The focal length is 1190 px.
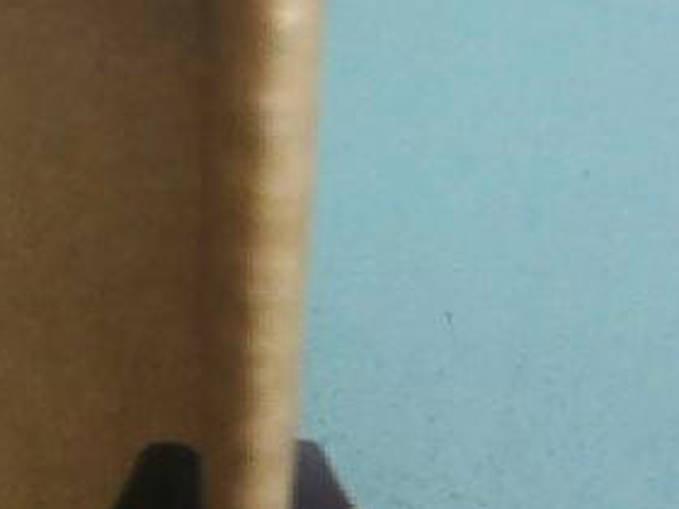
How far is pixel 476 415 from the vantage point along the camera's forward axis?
0.460 m

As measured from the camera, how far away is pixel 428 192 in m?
0.500

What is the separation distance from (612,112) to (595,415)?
5.37 inches

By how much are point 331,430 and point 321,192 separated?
0.331 ft

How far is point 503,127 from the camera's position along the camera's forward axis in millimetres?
517

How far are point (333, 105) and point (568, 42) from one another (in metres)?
0.109

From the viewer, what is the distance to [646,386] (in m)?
0.472

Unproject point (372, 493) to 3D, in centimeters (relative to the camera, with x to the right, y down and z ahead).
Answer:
(1.1, 8.7, 44.4)

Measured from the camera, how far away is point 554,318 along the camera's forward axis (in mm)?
480

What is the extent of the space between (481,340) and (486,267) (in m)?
0.032

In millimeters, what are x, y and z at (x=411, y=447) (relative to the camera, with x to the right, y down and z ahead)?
(26, 71, 452)

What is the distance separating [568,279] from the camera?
19.21 inches

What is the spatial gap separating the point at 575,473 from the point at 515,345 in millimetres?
53

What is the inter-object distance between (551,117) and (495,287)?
8.5cm

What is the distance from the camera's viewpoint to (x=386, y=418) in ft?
1.498

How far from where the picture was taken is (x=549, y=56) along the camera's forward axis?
53.4 cm

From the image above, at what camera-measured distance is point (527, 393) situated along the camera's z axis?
0.466m

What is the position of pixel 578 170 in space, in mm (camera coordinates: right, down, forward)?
(98, -35, 511)
